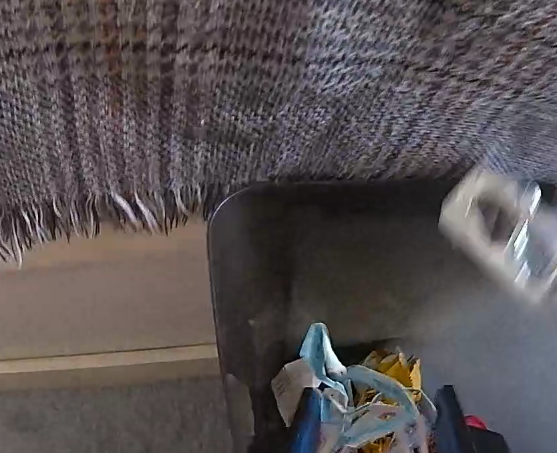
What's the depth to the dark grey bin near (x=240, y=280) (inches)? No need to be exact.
6
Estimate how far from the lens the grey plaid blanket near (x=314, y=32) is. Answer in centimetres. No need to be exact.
10
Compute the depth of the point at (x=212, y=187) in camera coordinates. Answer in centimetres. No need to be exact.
16
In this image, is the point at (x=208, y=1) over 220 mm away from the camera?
No.
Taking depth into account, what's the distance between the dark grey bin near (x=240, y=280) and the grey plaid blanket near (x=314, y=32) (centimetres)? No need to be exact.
9
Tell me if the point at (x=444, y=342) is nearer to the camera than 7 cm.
No.
